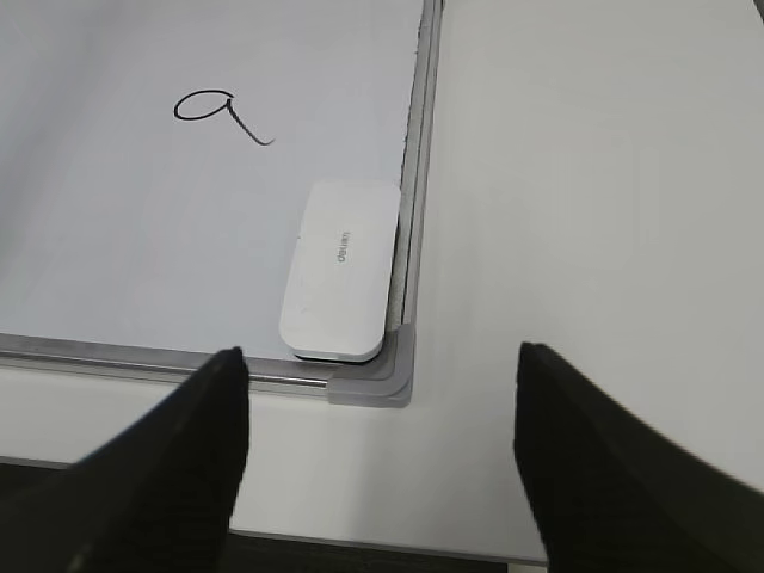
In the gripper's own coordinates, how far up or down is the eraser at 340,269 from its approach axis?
Down 7.8 cm

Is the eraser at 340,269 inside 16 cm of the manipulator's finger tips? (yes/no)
No

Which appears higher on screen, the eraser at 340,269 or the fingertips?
The eraser at 340,269

